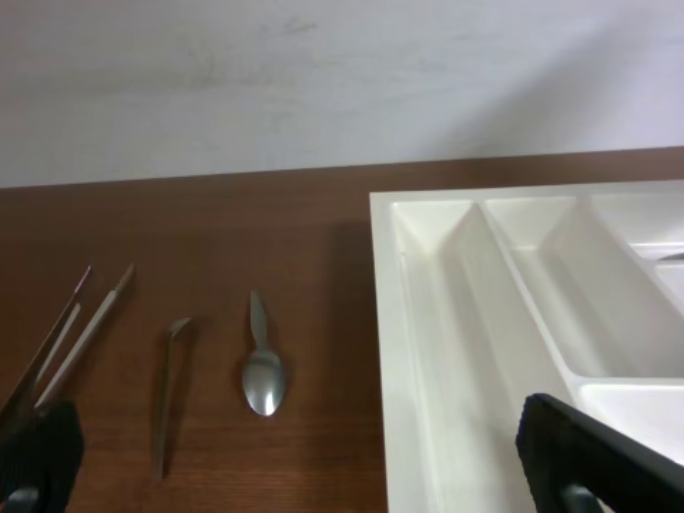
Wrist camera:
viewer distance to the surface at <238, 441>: 10.6 inches
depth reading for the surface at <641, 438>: 9.8 inches
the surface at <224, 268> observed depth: 16.5 inches
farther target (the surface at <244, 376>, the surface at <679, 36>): the surface at <679, 36>
